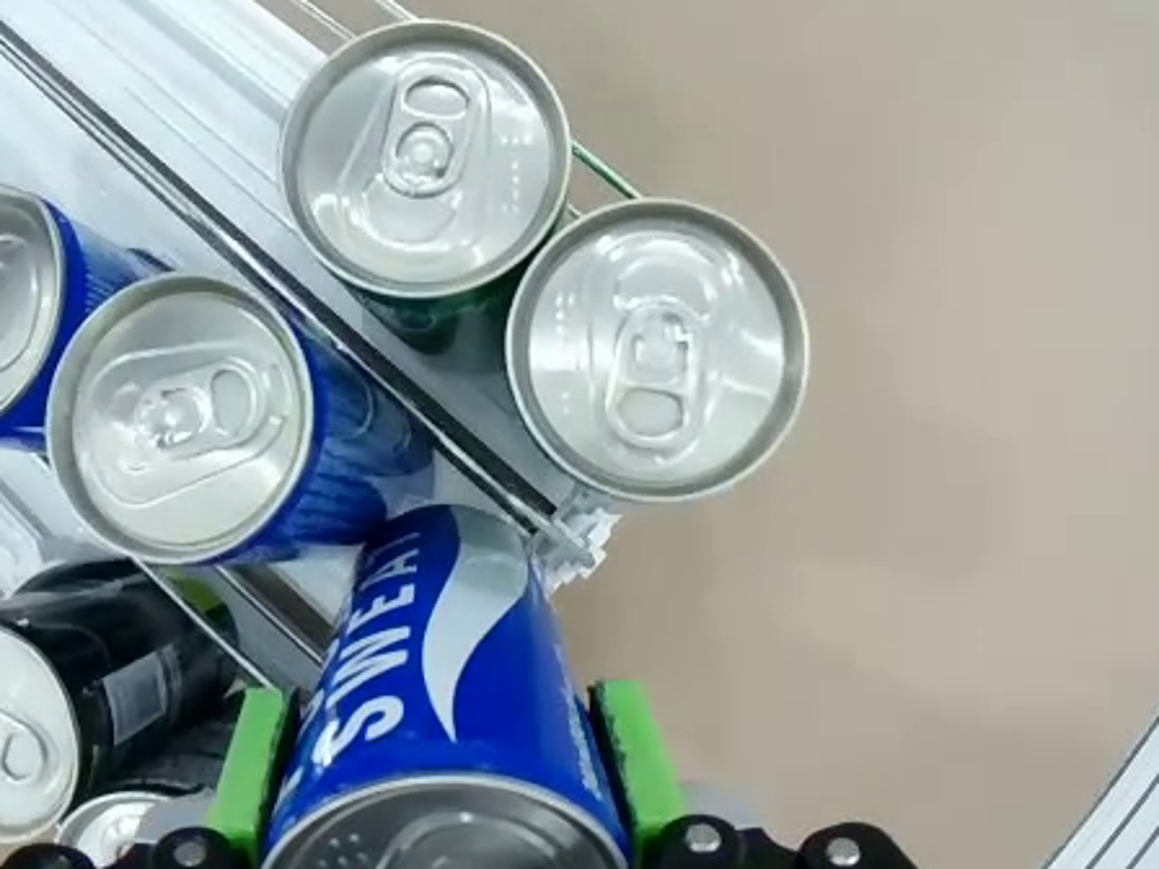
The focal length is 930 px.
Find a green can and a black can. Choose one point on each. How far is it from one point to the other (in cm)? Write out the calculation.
Green can: at (425, 153), depth: about 15.8 cm
Black can: at (27, 697), depth: about 17.9 cm
Difference across the image: about 13.5 cm
Depth difference = 17.9 - 15.8 = 2.1 cm
Straight-line distance = sqrt(difference across the image^2 + depth difference^2) = sqrt(13.5^2 + 2.1^2) = 13.7 cm
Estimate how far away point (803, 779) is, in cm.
28.7
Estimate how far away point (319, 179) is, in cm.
16.1
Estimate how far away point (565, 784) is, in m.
0.103
